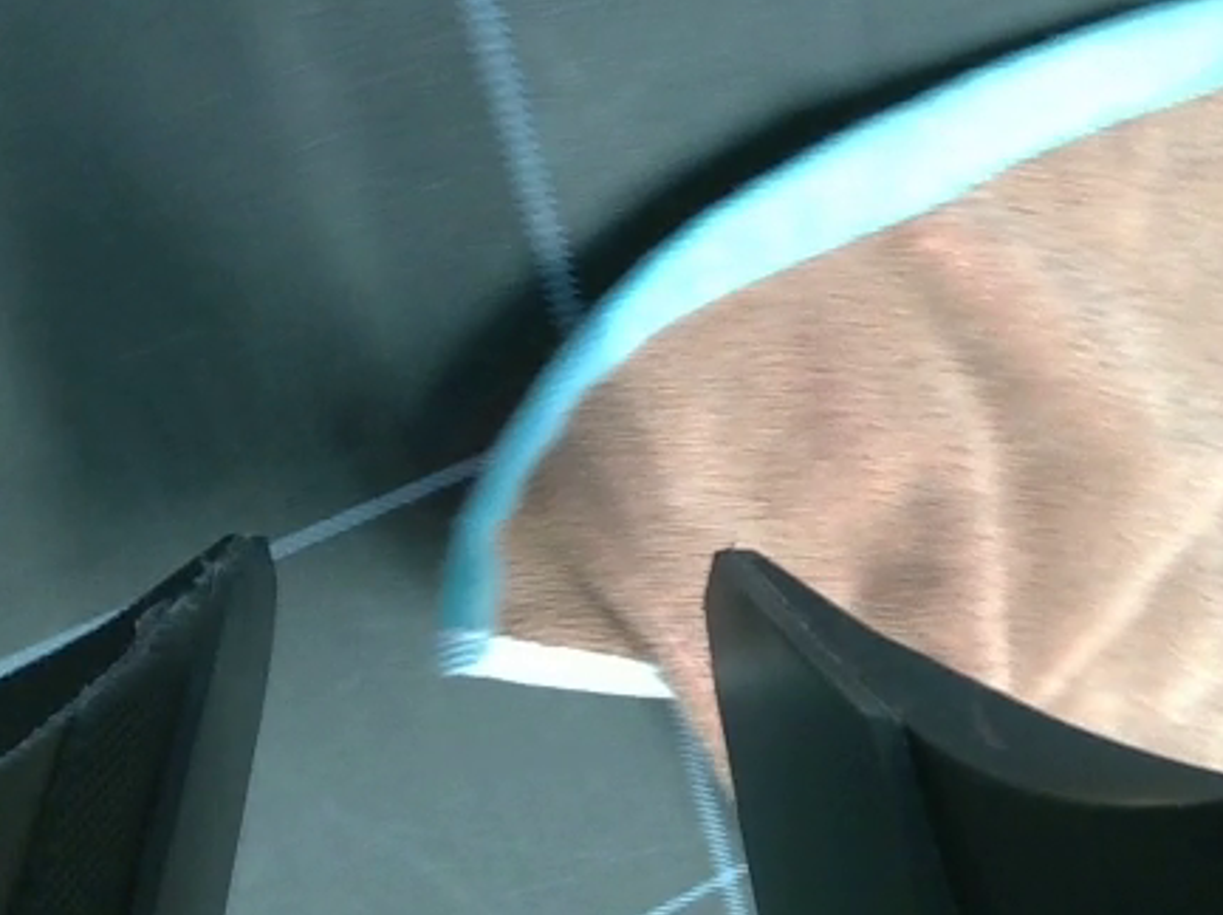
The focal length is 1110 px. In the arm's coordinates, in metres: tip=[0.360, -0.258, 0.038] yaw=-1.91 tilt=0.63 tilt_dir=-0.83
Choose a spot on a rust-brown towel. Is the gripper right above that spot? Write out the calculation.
Rust-brown towel: pixel (1040, 365)
Spot straight below the gripper: (460, 534)
Error right in the picture: about 0.101 m
Error up in the picture: about 0.017 m
Picture right, in the arm's axes = (cos(yaw), sin(yaw)) = (cos(-1.91), sin(-1.91)) = (-0.333, -0.943)
Picture up, in the arm's axes = (-sin(yaw), cos(yaw)) = (0.943, -0.333)
Move = error right * picture right + error up * picture up = 0.101 * (-0.333, -0.943) + 0.017 * (0.943, -0.333) = (-0.018, -0.101) m
Goal = tip + move = (0.360, -0.258) + (-0.018, -0.101) = (0.342, -0.359) m
Length of the move = sqrt((-0.018)^2 + (-0.101)^2) = 0.103 m
Lined up (within 0.02 m)? 0.103 >= 0.02, so no
